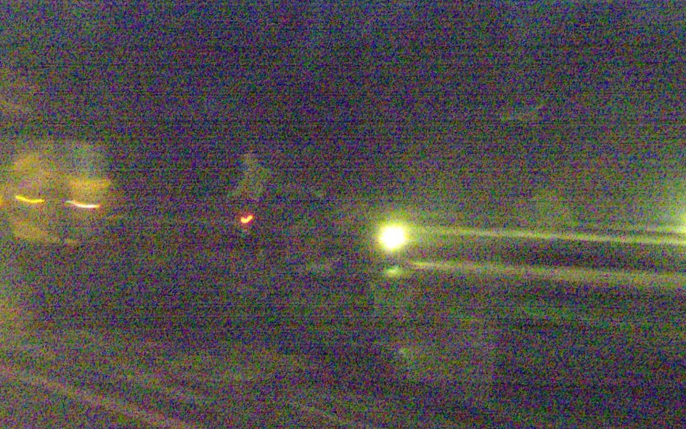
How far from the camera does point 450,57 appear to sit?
5660cm

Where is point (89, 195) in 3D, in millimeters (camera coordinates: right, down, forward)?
(-12812, -925, 35899)

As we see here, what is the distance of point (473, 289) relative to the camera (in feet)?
47.2

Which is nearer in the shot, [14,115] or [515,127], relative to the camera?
[515,127]

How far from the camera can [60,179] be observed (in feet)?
119

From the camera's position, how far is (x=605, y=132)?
52179mm

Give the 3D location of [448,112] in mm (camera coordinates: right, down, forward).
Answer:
(9271, -8682, 63799)

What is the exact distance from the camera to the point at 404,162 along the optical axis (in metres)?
46.8

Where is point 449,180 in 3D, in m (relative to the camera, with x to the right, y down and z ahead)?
(6.63, -2.12, 45.71)

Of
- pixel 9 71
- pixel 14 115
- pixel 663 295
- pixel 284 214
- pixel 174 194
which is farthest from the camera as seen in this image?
pixel 9 71

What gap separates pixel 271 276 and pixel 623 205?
36.5 metres

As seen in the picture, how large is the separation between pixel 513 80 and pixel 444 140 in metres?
14.0

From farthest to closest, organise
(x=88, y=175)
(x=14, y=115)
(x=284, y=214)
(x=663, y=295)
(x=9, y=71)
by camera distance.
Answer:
(x=9, y=71), (x=14, y=115), (x=88, y=175), (x=284, y=214), (x=663, y=295)

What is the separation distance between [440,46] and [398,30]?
40.7 feet

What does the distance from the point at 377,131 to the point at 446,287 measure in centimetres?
4151

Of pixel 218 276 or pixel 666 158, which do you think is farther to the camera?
pixel 666 158

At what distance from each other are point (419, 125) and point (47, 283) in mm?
61784

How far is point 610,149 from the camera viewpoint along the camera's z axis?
5158 cm

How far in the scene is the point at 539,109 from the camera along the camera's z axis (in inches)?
2057

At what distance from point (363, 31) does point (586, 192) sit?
92.9ft

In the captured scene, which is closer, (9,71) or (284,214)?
(284,214)

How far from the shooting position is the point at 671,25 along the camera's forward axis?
63.2m

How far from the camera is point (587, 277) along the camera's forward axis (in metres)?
14.8
